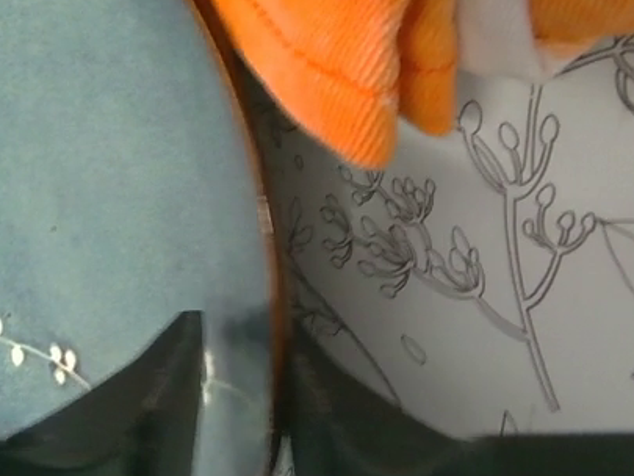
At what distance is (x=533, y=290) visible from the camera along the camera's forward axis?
0.366 feet

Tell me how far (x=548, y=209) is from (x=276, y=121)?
6.3 cm

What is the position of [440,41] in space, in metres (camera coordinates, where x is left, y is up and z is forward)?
(-0.015, 0.024, 0.079)

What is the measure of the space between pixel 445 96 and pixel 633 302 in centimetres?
4.6

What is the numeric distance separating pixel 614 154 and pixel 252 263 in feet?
0.251

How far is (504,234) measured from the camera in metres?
0.113

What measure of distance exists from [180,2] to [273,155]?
40 millimetres

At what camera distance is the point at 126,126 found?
6.38 inches

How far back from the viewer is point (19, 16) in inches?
6.85

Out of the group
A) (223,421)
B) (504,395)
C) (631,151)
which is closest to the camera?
(631,151)

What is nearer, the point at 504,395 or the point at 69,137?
the point at 504,395

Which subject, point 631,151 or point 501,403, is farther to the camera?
point 501,403

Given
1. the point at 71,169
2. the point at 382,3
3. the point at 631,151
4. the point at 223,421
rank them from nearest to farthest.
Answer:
the point at 382,3 → the point at 631,151 → the point at 223,421 → the point at 71,169

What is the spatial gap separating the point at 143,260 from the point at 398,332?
0.080 metres

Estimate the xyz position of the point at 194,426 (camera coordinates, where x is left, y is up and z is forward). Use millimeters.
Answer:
(26, -40, 129)

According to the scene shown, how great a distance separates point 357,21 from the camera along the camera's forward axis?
78 millimetres

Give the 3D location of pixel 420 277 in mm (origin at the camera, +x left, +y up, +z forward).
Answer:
(-20, -8, 126)

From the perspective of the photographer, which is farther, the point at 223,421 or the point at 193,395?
the point at 223,421

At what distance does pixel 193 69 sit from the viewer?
5.53 inches

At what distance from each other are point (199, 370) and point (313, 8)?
0.083 meters

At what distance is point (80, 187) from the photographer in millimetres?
184

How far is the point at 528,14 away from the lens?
3.03 inches

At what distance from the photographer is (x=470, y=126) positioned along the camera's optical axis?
0.370 feet
